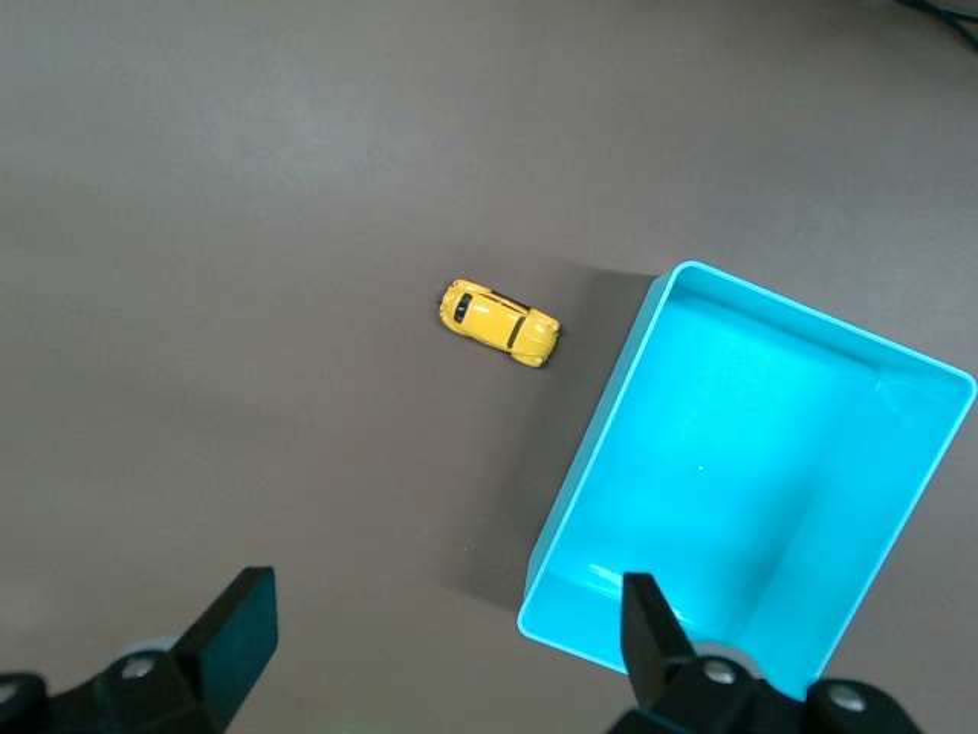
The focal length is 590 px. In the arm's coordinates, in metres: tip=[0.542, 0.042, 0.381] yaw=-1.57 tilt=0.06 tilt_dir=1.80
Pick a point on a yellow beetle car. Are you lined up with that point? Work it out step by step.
Yellow beetle car: at (480, 314)
Spot straight below the gripper: (501, 380)
Error right in the picture ≈ -0.017 m
Error up in the picture ≈ 0.061 m
Picture right, in the arm's axes = (cos(yaw), sin(yaw)) = (cos(-1.57), sin(-1.57)) = (0.001, -1.000)
Picture up, in the arm's axes = (-sin(yaw), cos(yaw)) = (1.000, 0.001)
Move = error right × picture right + error up × picture up = -0.017 × (0.001, -1.000) + 0.061 × (1.000, 0.001) = (0.061, 0.017) m
Goal = tip + move = (0.542, 0.042) + (0.061, 0.017) = (0.603, 0.059) m
Length of the move = √(0.061² + 0.017²) = 0.063 m
Lined up (within 0.02 m)? 0.063 ≥ 0.02, so no
